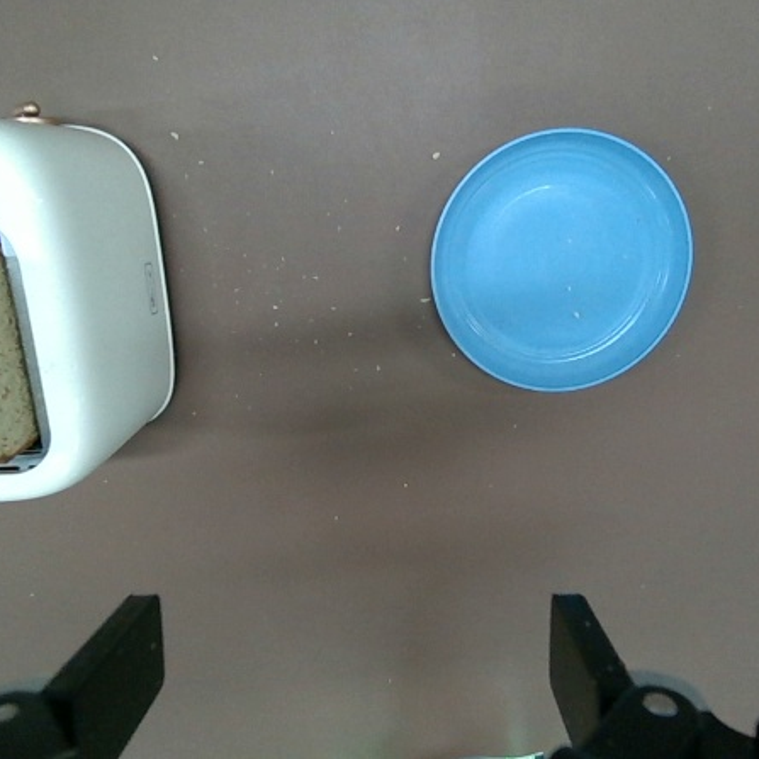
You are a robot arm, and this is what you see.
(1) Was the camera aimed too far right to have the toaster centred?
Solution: Yes
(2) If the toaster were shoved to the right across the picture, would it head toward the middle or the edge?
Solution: The middle
